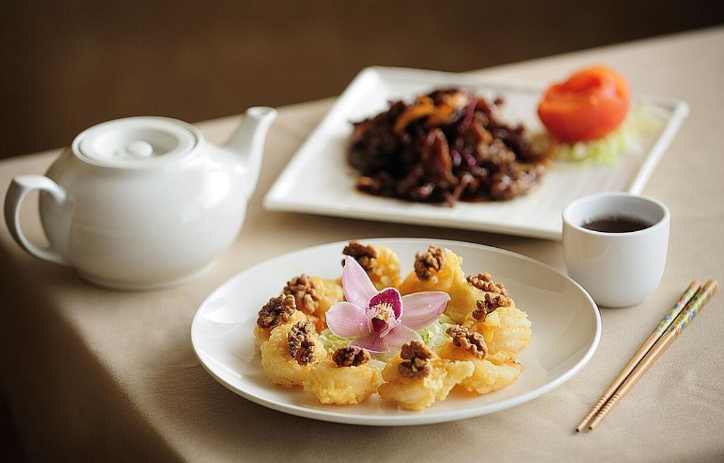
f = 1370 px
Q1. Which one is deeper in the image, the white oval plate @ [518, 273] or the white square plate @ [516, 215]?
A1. The white square plate.

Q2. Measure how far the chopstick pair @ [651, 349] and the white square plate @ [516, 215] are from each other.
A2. Roughly 21.0 cm.

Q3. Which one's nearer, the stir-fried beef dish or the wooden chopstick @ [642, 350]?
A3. The wooden chopstick.

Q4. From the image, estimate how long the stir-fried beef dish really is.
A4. Roughly 15.0 cm.

